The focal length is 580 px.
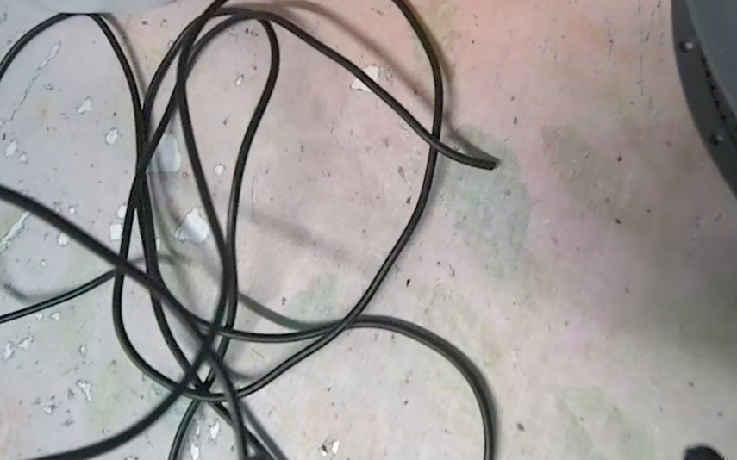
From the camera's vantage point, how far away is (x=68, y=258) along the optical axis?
0.964 feet

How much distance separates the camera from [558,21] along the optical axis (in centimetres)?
19.0

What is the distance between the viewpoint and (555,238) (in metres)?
0.189

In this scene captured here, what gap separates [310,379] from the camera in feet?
0.757

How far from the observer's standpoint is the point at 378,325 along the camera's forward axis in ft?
0.706

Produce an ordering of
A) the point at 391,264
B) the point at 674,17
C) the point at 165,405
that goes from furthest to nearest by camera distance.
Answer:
the point at 165,405 > the point at 391,264 > the point at 674,17

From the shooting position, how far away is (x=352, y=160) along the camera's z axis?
0.227m

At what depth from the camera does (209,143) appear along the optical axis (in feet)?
0.854

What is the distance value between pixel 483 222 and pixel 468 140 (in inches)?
1.10

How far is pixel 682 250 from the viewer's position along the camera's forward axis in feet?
0.559

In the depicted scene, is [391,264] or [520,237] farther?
[391,264]

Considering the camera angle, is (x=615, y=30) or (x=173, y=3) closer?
(x=615, y=30)

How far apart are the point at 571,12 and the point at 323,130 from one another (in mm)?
104

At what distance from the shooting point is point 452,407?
0.204 m

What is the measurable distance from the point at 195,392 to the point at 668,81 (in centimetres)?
20.9

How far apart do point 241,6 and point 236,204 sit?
81mm

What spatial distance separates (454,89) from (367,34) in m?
0.044

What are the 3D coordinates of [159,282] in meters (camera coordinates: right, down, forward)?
(-0.083, 0.019, 0.264)

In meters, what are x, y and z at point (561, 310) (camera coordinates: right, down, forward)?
(0.064, 0.025, 0.188)

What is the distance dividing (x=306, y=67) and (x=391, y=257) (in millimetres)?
82

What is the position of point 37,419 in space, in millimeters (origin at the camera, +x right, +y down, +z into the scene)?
(-139, 74, 295)

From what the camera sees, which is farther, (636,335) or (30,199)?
(30,199)

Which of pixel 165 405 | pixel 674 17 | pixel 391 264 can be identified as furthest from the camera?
pixel 165 405
